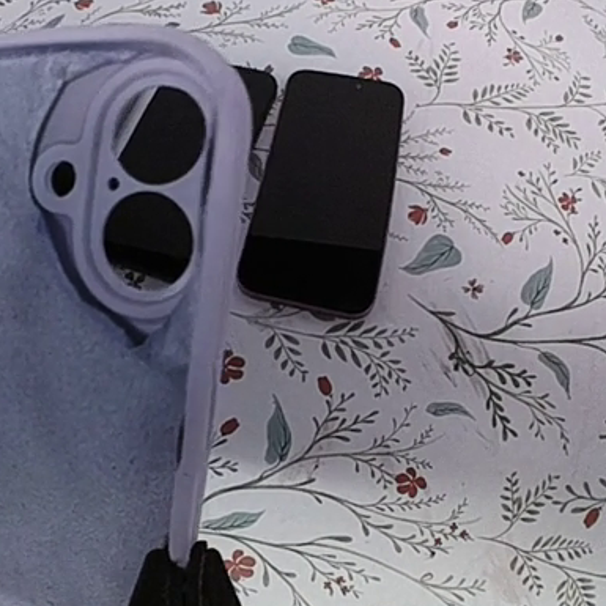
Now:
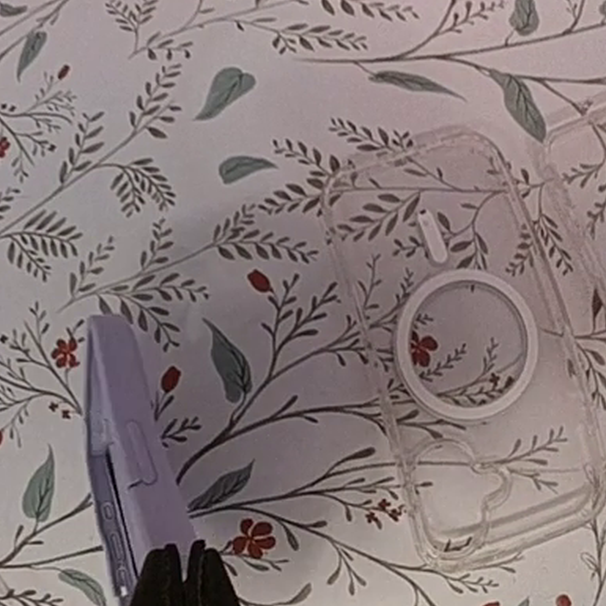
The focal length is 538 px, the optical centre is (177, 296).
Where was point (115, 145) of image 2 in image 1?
[599, 102]
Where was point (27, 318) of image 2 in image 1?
[541, 169]
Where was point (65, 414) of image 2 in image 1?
[564, 240]
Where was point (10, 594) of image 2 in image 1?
[489, 364]
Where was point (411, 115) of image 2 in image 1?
out of view
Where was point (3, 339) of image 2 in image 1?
[521, 174]
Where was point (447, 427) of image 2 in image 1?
out of view
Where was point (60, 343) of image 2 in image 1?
[565, 195]
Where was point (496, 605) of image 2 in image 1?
out of view
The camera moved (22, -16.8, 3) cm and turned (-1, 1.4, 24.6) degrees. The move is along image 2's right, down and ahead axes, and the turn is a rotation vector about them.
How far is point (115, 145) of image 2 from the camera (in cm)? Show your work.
Same point in image 1: (599, 102)
Lens distortion: too large to triangulate
Estimated depth: about 23.4 cm
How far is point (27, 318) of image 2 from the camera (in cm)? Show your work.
Same point in image 1: (541, 169)
Lens distortion: too large to triangulate
Estimated depth: about 22.9 cm
